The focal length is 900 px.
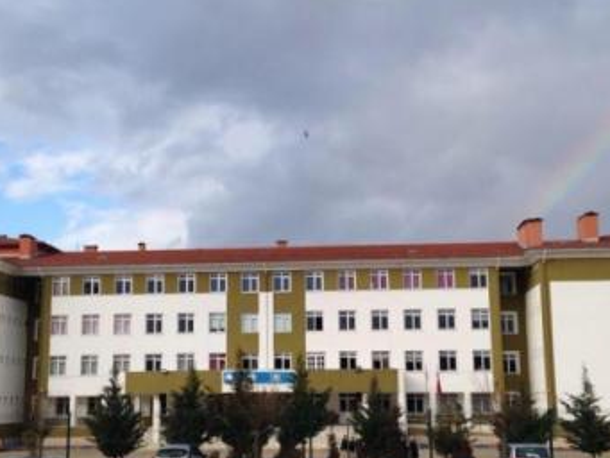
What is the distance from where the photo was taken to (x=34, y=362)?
62.8m

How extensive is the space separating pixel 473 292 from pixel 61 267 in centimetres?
2778

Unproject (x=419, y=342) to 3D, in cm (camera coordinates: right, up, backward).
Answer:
(747, -745, -5885)

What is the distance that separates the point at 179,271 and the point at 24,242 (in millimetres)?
12749

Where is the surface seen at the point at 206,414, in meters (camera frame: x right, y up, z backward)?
(-4.65, -8.74, -42.04)

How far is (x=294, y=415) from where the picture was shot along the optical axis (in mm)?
40033

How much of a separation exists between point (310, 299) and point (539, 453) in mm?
29576

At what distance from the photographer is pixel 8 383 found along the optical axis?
5970 cm

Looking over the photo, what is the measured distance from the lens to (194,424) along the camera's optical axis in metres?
40.7

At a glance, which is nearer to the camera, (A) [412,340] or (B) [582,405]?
(B) [582,405]

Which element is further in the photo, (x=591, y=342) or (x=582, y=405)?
(x=591, y=342)

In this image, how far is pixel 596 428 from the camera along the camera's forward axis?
126 ft

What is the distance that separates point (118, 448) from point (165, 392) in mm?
20215

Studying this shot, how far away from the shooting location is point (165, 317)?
198 ft

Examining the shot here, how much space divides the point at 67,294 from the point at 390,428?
30543 mm

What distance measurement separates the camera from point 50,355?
60.2 meters

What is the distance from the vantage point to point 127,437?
37372 millimetres

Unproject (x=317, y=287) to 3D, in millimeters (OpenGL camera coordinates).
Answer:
(818, -3890, -59749)

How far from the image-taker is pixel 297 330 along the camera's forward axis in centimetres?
5936

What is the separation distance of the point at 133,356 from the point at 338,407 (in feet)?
46.9

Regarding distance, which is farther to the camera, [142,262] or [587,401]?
[142,262]
